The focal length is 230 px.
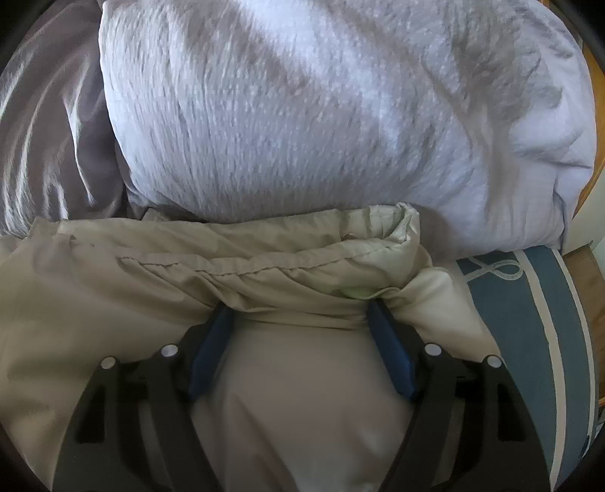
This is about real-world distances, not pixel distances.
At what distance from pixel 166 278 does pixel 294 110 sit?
94mm

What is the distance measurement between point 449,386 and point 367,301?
6.1 centimetres

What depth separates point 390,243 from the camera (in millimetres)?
103

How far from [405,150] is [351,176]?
0.029m

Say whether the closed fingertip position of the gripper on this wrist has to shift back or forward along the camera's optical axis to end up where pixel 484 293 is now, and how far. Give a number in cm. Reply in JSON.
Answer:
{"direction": "forward", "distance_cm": 2.4}

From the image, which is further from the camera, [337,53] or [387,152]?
[387,152]

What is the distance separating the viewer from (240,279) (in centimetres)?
10.2

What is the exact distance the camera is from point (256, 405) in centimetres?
7.6

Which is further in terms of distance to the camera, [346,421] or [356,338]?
[356,338]

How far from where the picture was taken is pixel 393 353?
0.078 m

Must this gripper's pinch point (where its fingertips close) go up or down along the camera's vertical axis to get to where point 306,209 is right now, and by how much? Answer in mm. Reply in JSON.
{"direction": "up", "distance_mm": 57}

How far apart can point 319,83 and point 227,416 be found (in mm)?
135

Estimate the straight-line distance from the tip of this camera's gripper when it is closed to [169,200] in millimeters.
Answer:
113

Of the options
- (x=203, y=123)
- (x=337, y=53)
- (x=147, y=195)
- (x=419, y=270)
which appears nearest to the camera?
(x=337, y=53)

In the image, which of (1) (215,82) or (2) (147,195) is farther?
(2) (147,195)

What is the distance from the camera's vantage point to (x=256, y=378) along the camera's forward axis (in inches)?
3.39

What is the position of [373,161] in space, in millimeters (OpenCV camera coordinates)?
(32, -39, 96)

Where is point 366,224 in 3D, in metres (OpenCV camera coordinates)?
(0.034, -0.012, 0.117)

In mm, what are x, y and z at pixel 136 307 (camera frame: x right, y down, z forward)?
(-78, 28, 87)

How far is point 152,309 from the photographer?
9.2 centimetres

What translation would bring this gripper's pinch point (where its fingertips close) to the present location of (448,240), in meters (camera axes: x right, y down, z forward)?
(0.103, -0.041, 0.012)

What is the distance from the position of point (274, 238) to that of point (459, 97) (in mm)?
120

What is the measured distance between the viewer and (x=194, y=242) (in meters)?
0.111

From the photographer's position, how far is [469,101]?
0.252ft

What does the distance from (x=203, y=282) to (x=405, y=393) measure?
0.095 metres

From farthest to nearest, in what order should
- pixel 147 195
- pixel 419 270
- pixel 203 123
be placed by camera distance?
pixel 147 195, pixel 419 270, pixel 203 123

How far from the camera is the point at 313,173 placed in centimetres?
10.3
